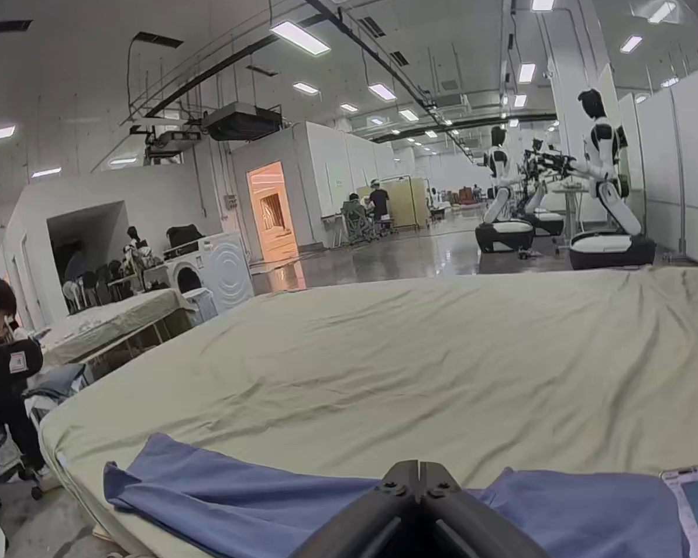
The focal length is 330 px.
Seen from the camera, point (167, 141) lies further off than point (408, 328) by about 5914 millimetres.
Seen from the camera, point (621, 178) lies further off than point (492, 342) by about 1402 millimetres.
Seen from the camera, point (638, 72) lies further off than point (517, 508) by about 5567 millimetres.
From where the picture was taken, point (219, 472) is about 374 millimetres away.
